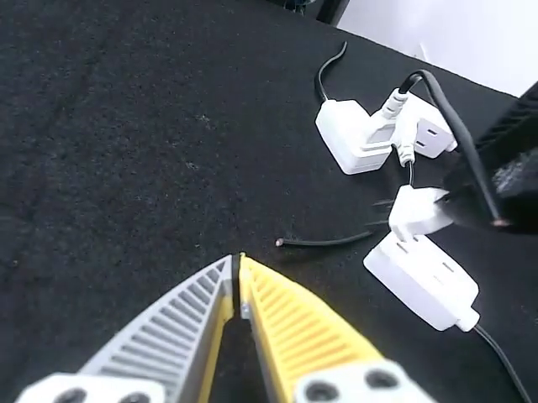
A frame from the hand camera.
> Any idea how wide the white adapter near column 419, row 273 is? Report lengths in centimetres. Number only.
3.2
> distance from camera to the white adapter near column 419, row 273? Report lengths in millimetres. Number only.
182
